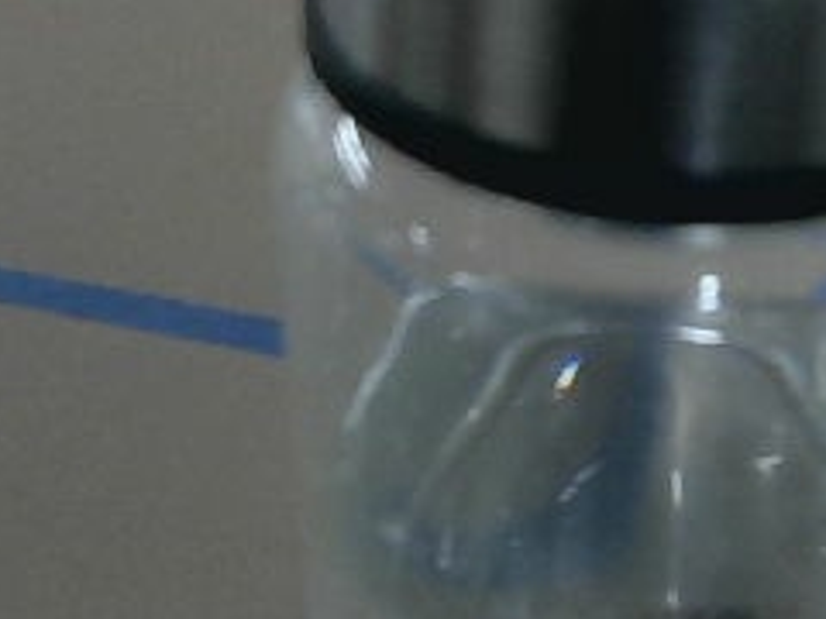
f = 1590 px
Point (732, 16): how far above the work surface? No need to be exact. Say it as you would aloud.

one hundred fifty-six millimetres

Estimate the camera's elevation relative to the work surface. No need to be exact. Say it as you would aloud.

two hundred four millimetres

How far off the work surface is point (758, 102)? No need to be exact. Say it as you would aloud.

one hundred forty-nine millimetres

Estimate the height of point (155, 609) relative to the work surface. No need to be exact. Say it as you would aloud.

zero millimetres

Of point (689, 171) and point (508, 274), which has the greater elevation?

point (689, 171)

